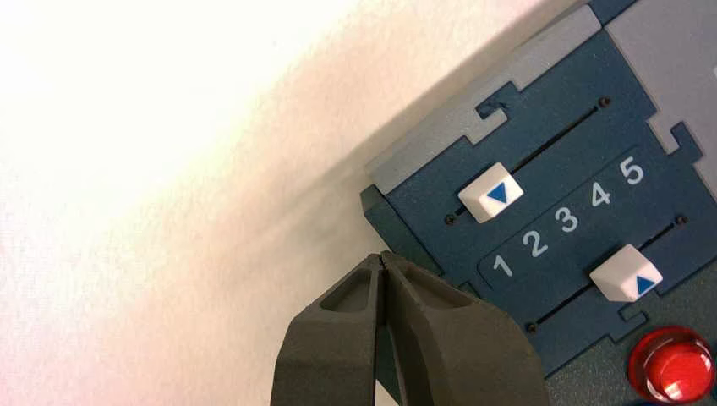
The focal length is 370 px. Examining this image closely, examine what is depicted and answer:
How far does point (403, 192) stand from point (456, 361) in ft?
0.288

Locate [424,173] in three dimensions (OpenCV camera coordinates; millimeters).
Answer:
(28, -12, 150)

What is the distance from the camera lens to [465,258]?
0.504ft

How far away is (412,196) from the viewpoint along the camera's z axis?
0.496ft

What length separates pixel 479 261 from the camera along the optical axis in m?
0.154

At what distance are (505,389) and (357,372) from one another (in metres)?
0.028

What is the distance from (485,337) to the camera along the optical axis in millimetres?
75

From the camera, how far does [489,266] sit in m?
0.154

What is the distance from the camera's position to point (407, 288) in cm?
10.2

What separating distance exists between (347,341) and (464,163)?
9.8 centimetres

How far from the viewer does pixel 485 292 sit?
0.155 meters

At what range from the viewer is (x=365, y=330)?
7.9cm

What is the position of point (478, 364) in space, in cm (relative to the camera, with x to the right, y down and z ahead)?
(2.3, 3.1, 7.0)

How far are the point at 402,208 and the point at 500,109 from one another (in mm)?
56

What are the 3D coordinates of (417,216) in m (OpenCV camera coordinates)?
(0.025, 0.005, 0.152)

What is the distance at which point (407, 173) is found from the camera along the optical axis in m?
0.150
